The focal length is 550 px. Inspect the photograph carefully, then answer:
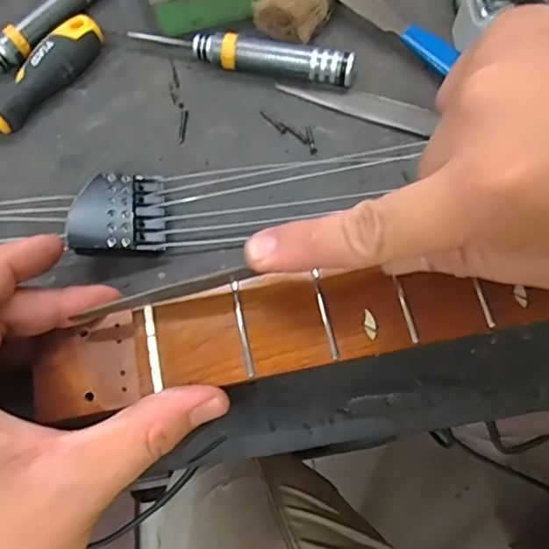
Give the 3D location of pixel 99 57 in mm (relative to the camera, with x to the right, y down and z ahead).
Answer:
(-101, -126, 317)

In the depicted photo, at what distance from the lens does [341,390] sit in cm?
24.5

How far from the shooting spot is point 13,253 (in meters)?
0.21

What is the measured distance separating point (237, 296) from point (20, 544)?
0.12 meters

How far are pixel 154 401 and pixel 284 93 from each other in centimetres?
18.3

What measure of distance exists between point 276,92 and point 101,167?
0.10 meters

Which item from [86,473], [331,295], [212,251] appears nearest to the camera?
[86,473]

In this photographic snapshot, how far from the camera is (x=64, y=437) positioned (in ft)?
0.64

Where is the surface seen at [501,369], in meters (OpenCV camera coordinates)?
(0.102, 0.043, 0.247)

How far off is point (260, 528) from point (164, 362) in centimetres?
26.4

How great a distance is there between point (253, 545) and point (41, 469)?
0.28 meters

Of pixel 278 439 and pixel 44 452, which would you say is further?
pixel 278 439

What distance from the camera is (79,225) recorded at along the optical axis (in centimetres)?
25.5

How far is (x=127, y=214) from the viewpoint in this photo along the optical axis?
0.864 ft

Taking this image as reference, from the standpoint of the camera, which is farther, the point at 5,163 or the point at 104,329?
the point at 5,163

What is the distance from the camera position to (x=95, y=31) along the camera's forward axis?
1.000ft

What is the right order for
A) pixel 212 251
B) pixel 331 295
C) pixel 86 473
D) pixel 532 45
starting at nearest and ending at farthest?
1. pixel 532 45
2. pixel 86 473
3. pixel 331 295
4. pixel 212 251

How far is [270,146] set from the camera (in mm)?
292

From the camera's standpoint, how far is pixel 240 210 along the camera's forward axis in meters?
0.28

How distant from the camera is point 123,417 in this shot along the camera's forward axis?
0.21 m

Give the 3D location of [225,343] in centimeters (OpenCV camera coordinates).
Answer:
(-2.0, 2.8, 22.5)

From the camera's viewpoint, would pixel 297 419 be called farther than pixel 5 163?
No
